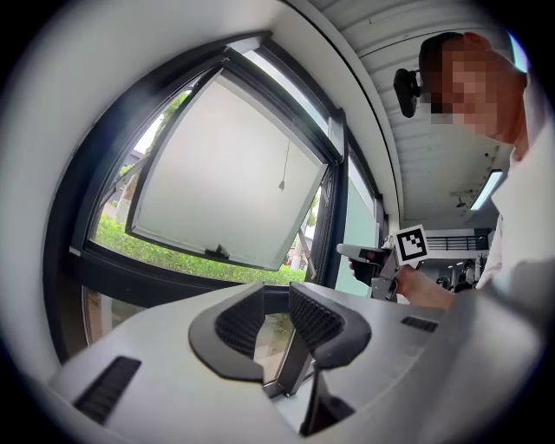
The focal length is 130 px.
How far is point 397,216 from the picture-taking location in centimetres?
236.2

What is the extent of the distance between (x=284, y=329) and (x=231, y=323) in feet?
2.491

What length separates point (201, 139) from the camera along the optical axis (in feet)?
1.479

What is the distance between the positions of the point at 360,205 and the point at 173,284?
61.10 inches

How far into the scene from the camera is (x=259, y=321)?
0.089 m

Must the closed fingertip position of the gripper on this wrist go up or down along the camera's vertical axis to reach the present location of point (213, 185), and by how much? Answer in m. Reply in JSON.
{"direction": "up", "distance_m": 0.207}

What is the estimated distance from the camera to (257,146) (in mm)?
585

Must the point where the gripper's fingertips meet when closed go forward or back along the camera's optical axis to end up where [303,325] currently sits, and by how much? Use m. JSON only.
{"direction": "back", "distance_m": 0.030}

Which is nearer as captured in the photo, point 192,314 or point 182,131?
point 192,314

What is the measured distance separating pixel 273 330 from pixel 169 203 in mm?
795

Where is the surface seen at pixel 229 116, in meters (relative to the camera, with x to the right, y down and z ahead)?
(-0.208, -0.462, 0.475)

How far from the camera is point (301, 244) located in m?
0.763

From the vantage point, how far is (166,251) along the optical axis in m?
0.550

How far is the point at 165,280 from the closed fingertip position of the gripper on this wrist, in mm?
278

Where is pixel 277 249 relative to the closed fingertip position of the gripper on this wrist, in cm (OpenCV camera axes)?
(0.3, 13.2, 70.5)

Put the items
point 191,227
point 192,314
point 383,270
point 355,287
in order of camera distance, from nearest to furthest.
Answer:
point 192,314 < point 383,270 < point 191,227 < point 355,287

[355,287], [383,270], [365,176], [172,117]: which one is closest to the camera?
[383,270]

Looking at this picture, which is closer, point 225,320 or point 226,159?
point 225,320

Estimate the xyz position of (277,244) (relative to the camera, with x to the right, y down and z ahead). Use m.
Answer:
(0.011, 0.155, 0.806)

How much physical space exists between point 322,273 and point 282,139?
72.7cm

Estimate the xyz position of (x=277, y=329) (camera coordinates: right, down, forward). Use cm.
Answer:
(0.5, 58.3, 58.0)

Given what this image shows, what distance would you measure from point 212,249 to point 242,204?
0.872 ft

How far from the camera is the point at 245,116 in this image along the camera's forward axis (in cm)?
51.0

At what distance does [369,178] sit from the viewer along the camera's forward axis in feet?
5.483

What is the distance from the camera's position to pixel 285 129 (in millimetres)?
619

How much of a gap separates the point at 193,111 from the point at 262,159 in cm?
37.9

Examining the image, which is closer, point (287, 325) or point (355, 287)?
point (287, 325)
